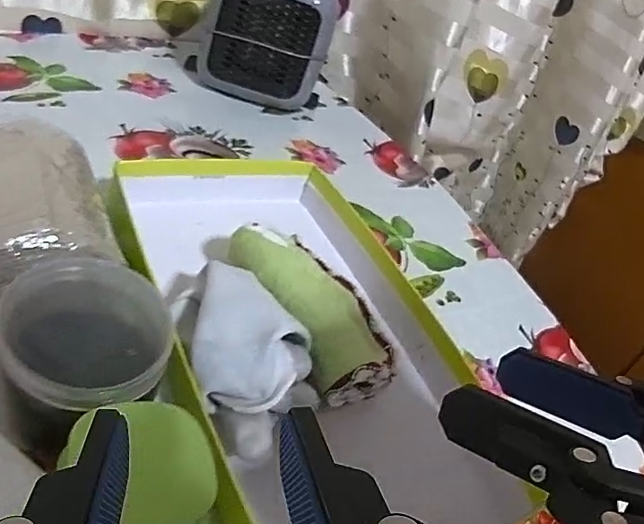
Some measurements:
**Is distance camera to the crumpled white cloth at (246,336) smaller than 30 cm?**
yes

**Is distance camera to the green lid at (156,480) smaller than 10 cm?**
no

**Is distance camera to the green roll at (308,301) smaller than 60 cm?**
yes

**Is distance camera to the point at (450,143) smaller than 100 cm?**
yes

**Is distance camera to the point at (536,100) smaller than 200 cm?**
yes

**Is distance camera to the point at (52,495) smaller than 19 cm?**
yes

